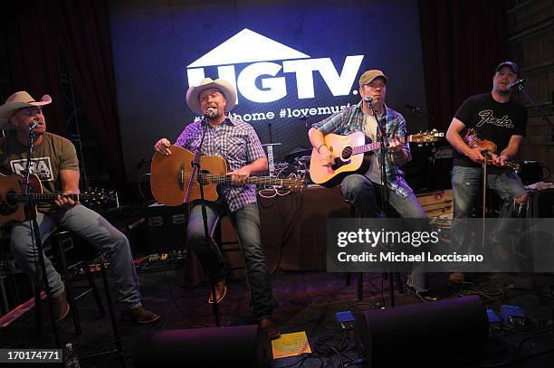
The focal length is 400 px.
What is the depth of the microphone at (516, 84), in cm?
380.7
